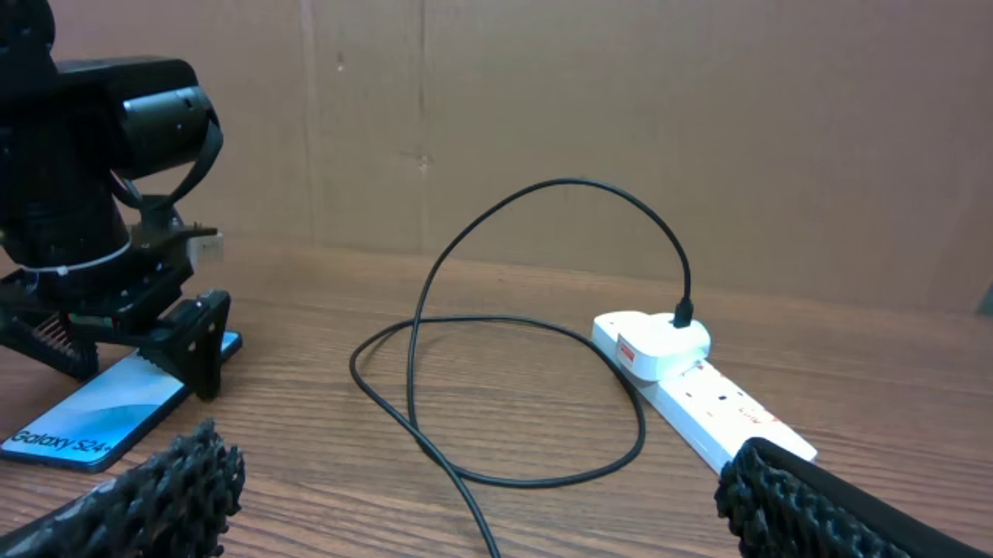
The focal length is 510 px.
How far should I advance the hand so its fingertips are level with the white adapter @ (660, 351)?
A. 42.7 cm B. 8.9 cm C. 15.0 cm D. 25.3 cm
D
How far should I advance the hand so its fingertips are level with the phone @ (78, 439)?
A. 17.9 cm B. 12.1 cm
A
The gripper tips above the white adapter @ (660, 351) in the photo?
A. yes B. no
B
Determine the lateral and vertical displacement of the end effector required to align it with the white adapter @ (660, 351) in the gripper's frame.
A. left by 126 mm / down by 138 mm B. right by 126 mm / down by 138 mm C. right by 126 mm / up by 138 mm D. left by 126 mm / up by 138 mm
B
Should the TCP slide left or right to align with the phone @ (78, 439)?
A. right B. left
B
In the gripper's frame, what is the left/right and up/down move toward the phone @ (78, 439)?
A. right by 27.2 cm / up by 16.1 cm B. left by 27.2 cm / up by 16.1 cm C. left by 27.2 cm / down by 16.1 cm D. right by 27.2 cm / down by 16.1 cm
C
